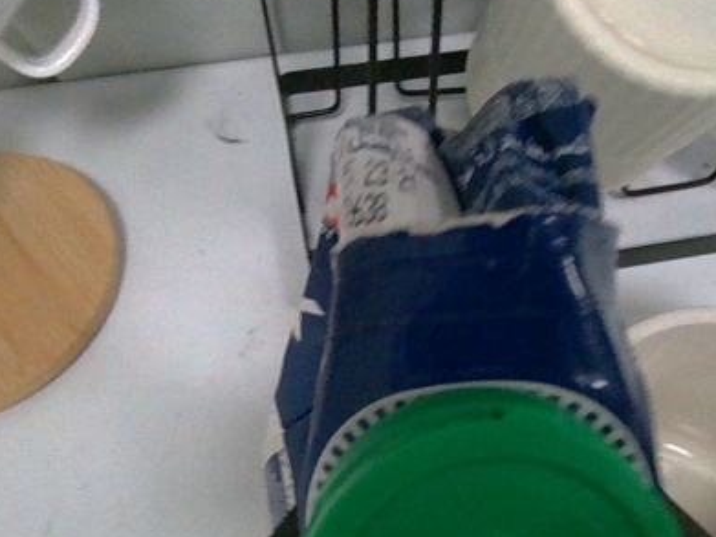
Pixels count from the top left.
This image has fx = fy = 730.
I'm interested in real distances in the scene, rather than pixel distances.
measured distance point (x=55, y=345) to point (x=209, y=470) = 8 cm
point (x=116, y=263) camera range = 30 cm
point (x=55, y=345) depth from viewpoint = 28 cm
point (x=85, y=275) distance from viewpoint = 29 cm
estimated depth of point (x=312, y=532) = 6 cm
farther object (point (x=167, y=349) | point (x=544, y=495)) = point (x=167, y=349)
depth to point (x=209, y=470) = 26 cm
